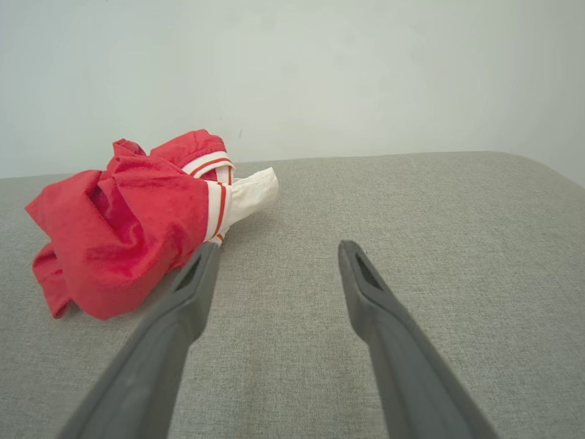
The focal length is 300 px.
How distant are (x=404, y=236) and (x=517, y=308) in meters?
0.099

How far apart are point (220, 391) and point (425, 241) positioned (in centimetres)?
20.4

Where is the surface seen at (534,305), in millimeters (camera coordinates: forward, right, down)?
(204, 170, 60)

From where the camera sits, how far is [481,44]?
0.517 meters

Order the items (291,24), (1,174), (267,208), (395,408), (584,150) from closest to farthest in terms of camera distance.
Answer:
(395,408)
(267,208)
(291,24)
(584,150)
(1,174)

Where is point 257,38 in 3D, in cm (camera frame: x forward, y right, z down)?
(53.1, -6.0, -30.8)

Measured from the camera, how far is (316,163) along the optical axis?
0.440 meters

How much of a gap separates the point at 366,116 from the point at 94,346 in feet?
1.811

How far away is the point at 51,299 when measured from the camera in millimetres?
211

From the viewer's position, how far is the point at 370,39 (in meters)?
0.525

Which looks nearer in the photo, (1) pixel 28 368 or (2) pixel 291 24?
(1) pixel 28 368

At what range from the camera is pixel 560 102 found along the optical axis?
0.548 m

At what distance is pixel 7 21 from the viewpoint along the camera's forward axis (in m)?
0.524

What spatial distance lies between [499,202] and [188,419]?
0.347 meters

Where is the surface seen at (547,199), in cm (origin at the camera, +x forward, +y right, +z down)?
(32.4, 27.8, -2.2)

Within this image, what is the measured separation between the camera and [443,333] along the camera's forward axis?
0.621 ft

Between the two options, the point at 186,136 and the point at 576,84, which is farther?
the point at 576,84

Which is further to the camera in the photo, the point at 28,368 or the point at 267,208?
the point at 267,208

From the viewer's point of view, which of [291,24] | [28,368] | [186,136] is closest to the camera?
[28,368]

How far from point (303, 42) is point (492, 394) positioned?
554mm

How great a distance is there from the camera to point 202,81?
22.27 inches

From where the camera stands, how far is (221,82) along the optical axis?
56.6cm

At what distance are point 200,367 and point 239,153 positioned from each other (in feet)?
1.649
